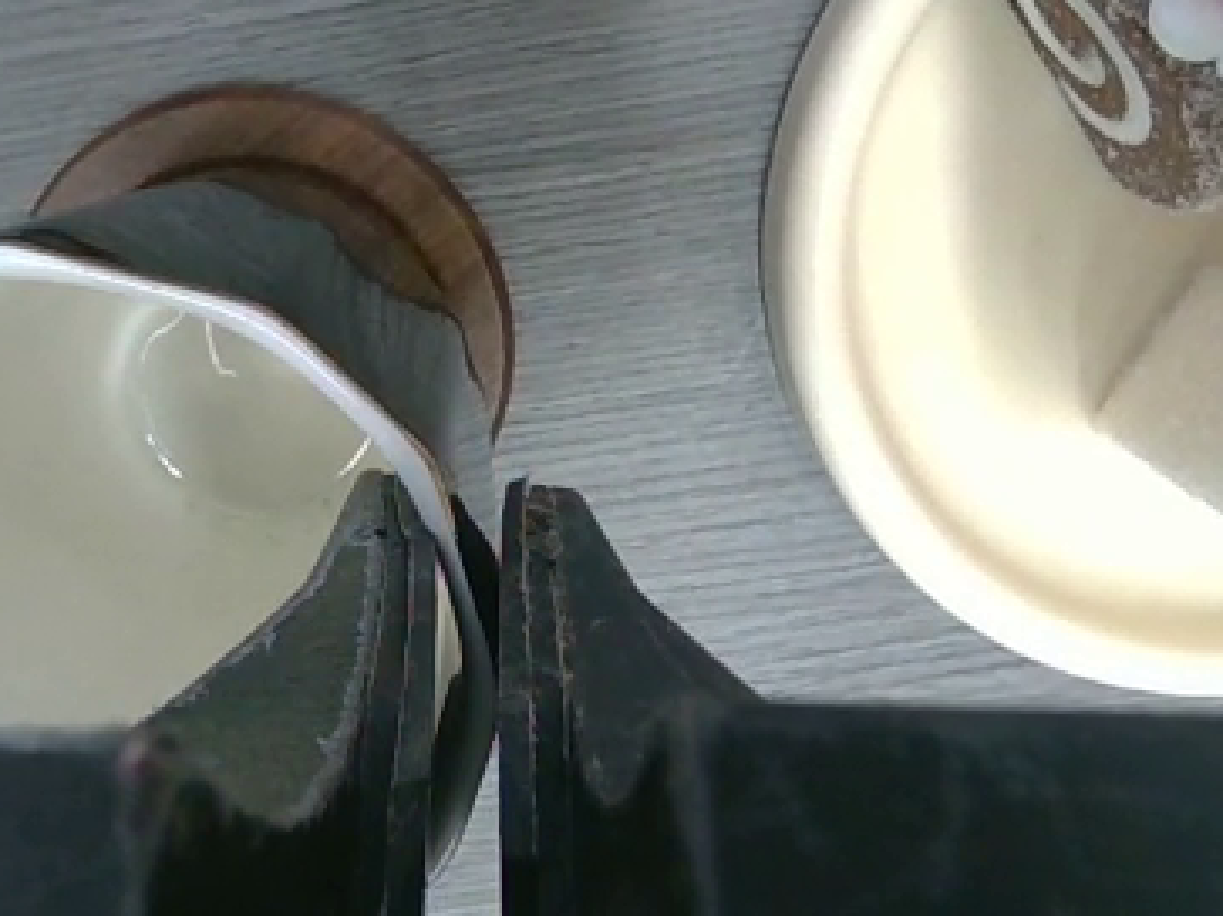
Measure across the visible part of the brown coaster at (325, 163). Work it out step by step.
True span ≈ 7.3 cm
Opposite edges: (119, 124), (509, 307)
Span in pixels = √((509 - 119)² + (307 - 124)²) = 431 px
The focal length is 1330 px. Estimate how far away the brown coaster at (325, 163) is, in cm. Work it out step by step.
Distance = focal length · true span / span in pixels = 1330 · 7.3 / 431 = 22.5 cm
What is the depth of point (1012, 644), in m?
0.233
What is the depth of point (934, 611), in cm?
24.8
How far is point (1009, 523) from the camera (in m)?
0.234
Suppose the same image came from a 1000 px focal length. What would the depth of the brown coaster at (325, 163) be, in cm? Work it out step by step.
Distance = focal length · true span / span in pixels = 1000 · 7.3 / 431 = 16.9 cm
